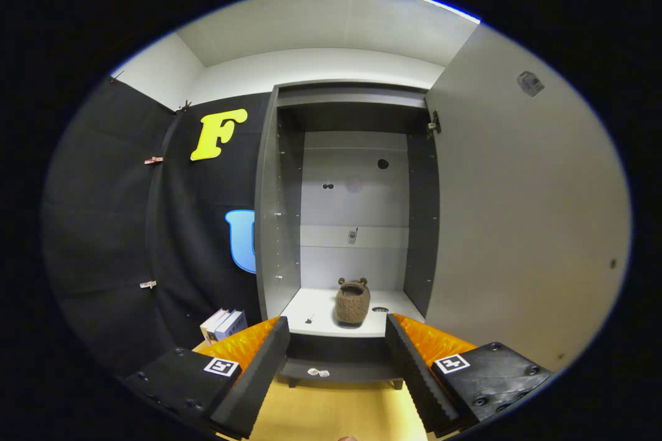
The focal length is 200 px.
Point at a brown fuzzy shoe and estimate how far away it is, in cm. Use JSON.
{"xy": [353, 301], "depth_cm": 37.8}
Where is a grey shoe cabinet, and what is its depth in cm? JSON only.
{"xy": [271, 205], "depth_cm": 38.9}
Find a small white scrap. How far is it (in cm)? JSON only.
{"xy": [315, 372], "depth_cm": 40.7}
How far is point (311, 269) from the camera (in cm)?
63.2
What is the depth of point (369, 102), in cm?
35.3
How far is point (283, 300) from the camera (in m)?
0.445
